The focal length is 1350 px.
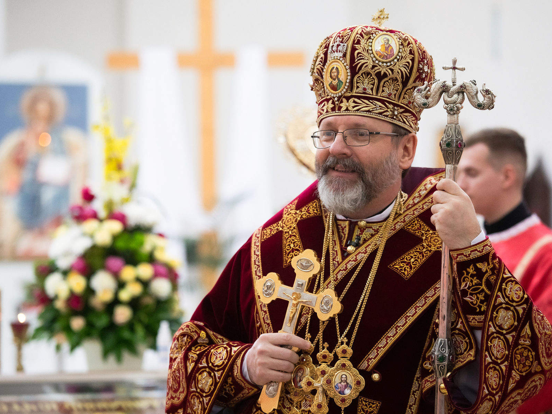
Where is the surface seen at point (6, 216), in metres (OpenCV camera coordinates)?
(-3.19, 0.12, 15.96)

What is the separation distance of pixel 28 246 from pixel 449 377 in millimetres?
12649

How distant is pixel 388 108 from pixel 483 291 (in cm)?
83

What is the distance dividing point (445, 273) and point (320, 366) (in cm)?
65

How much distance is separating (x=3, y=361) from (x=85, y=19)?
6.48 metres

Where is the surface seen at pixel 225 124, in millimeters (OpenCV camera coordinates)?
(-733, -1198, 19595)

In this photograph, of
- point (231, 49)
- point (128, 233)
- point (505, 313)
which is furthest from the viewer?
point (231, 49)

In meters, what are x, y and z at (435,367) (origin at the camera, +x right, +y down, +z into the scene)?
(0.45, 0.45, 3.78)

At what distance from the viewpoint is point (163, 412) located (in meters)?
6.09

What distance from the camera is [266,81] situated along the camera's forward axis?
19125 mm

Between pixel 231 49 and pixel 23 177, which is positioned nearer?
pixel 23 177

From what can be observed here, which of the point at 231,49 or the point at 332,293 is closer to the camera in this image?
the point at 332,293

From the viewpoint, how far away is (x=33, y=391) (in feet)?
21.1

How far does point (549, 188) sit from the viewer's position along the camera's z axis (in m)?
14.5

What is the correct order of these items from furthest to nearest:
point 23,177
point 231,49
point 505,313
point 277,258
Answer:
point 231,49 > point 23,177 > point 277,258 > point 505,313

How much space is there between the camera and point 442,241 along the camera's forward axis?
13.2 feet

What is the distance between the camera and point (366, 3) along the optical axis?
19.3 m

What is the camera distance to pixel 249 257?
4.84 m

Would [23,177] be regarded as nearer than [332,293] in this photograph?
No

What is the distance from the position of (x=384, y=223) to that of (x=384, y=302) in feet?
1.11

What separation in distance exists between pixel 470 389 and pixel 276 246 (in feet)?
3.28

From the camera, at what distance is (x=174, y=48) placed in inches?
763

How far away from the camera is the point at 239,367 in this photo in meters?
4.30
